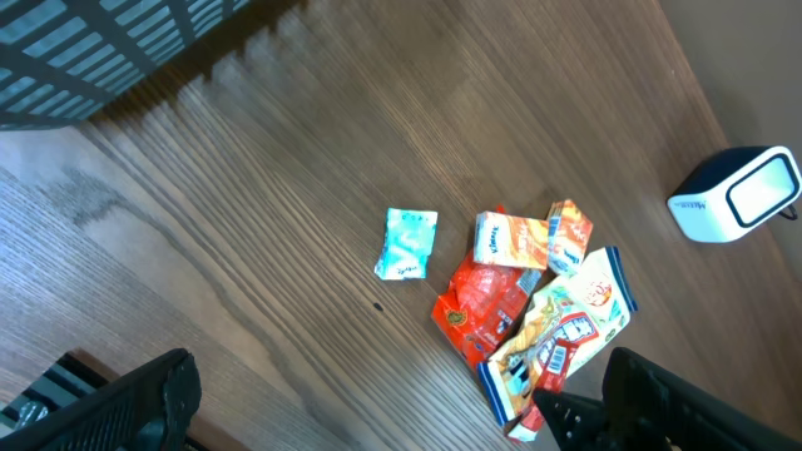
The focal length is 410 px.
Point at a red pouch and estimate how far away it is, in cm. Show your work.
Pixel: (480, 306)
Edge pixels: (449, 285), (511, 324)
Size in the image = sqrt((511 - 449)^2 + (324 - 285)^2) = 73 px
True size ≈ 8.3 cm
Depth = focal length * true size / size in the image = 410 * 8.3 / 73 = 46.6 cm
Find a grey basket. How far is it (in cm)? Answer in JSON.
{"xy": [82, 45], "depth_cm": 20.4}
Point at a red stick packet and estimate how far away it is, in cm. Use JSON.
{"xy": [553, 377], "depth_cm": 48.6}
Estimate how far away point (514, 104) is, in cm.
45.8
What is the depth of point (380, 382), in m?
0.444
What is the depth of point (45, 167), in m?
0.325
